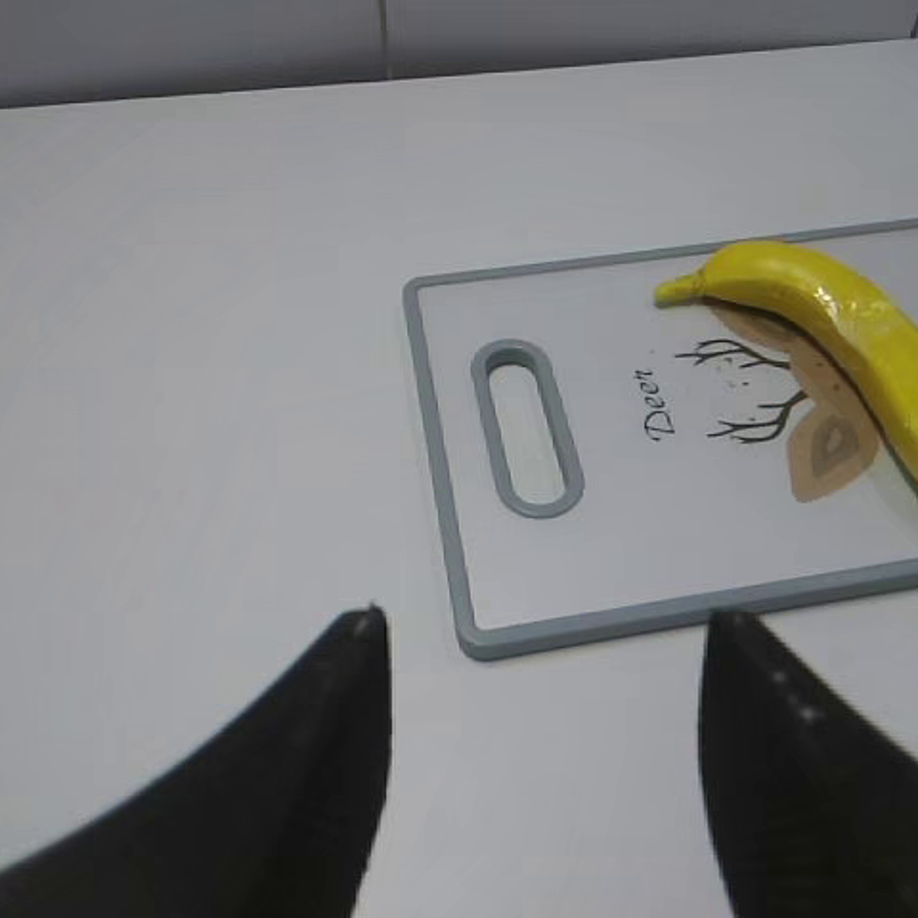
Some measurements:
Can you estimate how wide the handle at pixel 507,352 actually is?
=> It measures about 4.0 centimeters.
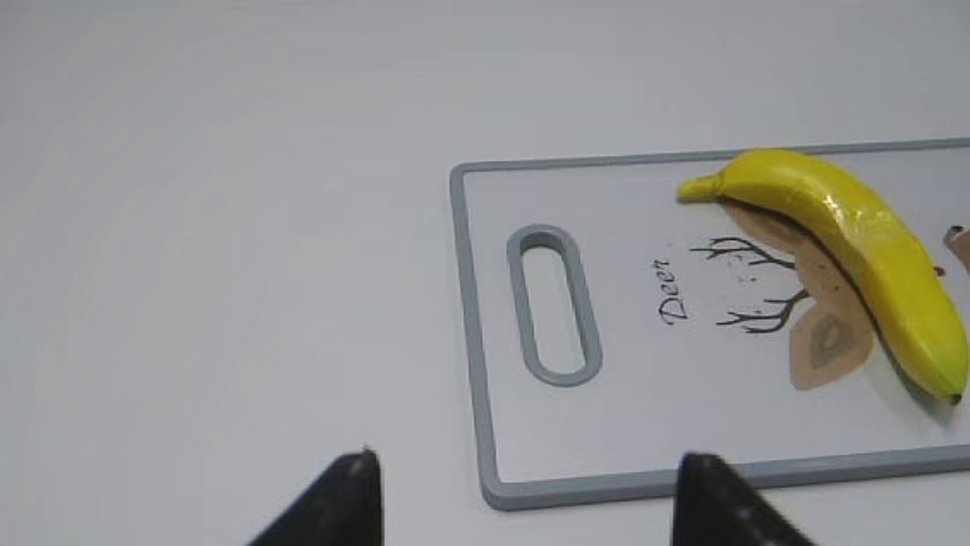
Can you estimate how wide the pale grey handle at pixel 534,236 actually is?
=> It measures about 4.2 centimeters.
